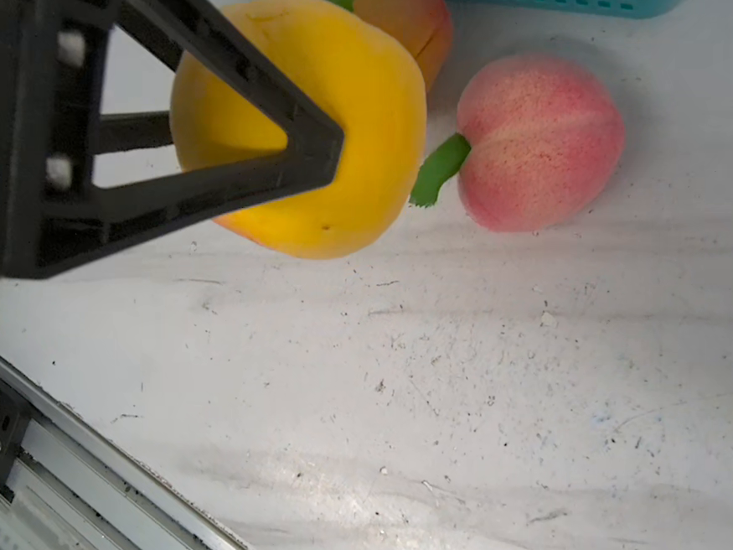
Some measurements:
(1) What's the distance from my viewpoint to the pink peach @ (535, 116)? Give it in cm. Roughly is fine. Reply in plain English.
Solution: 23 cm or so.
(2) Calculate the distance from the green leaf @ (446, 158) to the pink peach @ (535, 116). Give it in cm. Roughly is fine. Reply in plain English.
Solution: About 4 cm apart.
(3) Tell me the width of the pink peach @ (535, 116) in the real world. Give it in cm. Roughly is fine. Reply in plain English.
Solution: 6 cm wide.
